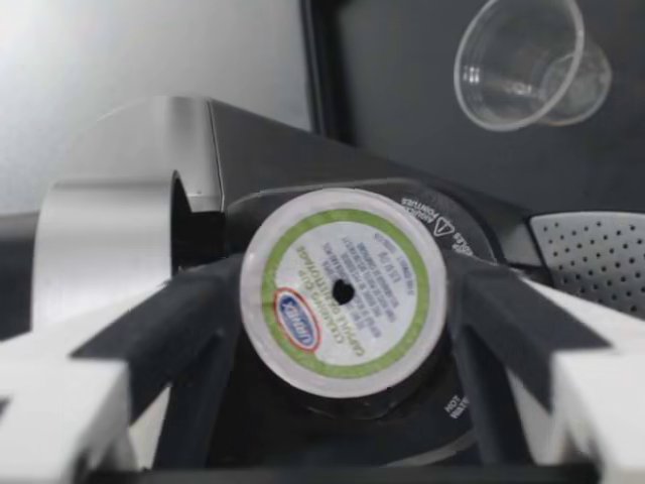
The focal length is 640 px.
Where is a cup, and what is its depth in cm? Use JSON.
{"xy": [529, 66], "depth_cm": 46.0}
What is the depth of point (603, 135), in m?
0.421
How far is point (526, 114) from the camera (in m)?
0.443
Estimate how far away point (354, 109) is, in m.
0.612
